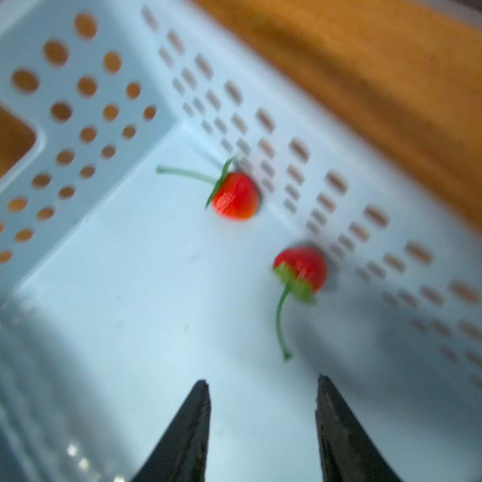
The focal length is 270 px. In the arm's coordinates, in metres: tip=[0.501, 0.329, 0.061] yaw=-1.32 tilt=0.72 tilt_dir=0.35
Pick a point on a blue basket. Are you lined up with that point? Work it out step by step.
Blue basket: at (115, 292)
Spot straight below the gripper: (260, 370)
Gap right in the picture ≈ -0.084 m
Gap up in the picture ≈ 0.036 m
Picture right, in the arm's axes = (cos(yaw), sin(yaw)) = (cos(-1.32), sin(-1.32)) = (0.248, -0.969)
Picture up, in the arm's axes = (-sin(yaw), cos(yaw)) = (0.969, 0.248)
Move = gap right × picture right + gap up × picture up = -0.084 × (0.248, -0.969) + 0.036 × (0.969, 0.248) = (0.014, 0.090) m
Goal = tip + move = (0.501, 0.329) + (0.014, 0.090) = (0.515, 0.419) m
Length of the move = √(0.014² + 0.090²) = 0.091 m
Lined up (within 0.02 m)? 0.091 ≥ 0.02, so no
